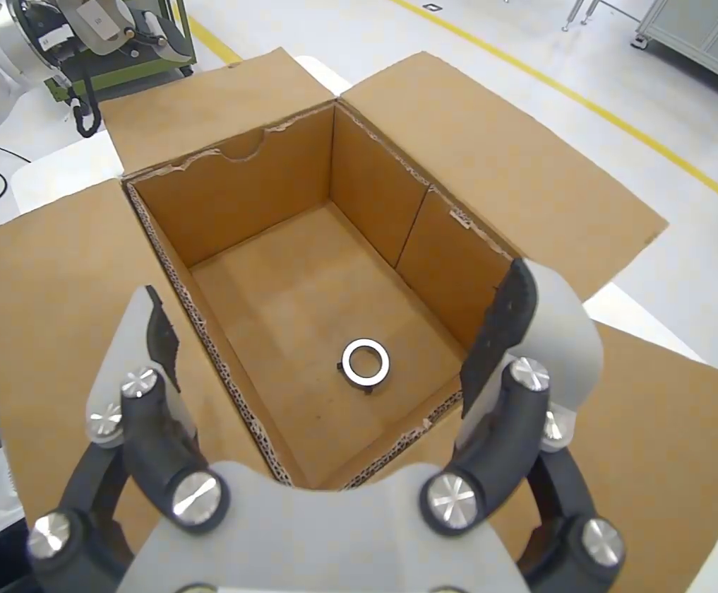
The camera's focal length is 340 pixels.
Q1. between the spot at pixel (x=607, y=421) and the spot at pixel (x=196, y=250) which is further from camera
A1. The spot at pixel (x=196, y=250)

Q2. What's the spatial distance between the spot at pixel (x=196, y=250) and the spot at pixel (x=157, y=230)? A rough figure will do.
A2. 113 mm

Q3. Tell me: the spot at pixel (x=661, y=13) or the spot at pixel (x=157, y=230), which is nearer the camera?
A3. The spot at pixel (x=157, y=230)

